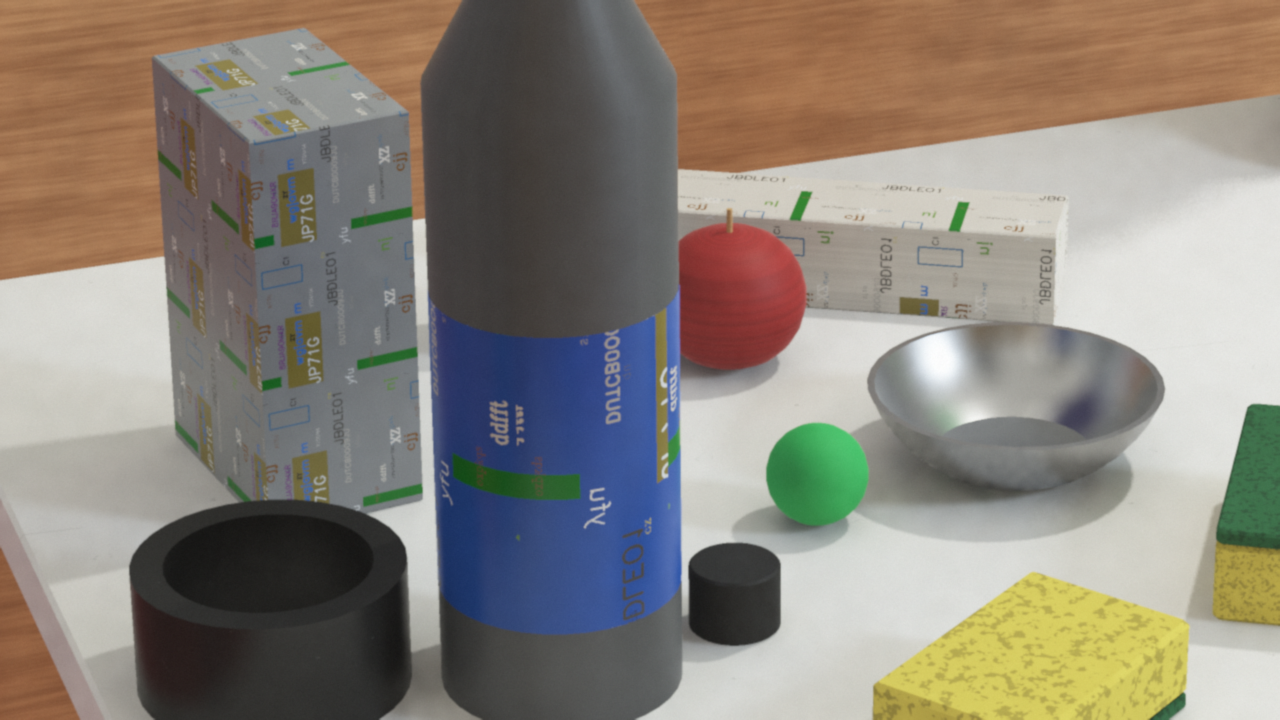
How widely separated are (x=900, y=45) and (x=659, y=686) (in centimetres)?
76.6

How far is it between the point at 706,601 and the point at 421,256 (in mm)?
376

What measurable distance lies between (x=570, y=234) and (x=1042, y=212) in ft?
1.442

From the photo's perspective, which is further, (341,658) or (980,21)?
(980,21)

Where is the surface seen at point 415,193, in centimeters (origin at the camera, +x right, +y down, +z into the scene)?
(-11.3, -8.4, 223.7)

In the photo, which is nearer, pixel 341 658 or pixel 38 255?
pixel 341 658

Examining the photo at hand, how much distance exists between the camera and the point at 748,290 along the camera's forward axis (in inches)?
71.49

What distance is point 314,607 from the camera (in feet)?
5.138

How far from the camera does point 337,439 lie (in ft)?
5.631

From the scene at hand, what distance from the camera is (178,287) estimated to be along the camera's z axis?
1758mm

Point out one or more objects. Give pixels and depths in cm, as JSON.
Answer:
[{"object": "cylinder", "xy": [734, 594], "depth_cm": 162.6}]

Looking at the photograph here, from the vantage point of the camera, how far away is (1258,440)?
5.574 feet

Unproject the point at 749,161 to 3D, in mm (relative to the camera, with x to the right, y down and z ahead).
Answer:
(57, -102, 2293)

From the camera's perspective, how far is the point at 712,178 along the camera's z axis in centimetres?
193.0

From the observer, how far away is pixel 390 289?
5.582 ft

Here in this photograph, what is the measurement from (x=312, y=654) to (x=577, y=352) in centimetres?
14.8

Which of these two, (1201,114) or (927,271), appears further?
(1201,114)

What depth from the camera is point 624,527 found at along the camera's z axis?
1553 mm
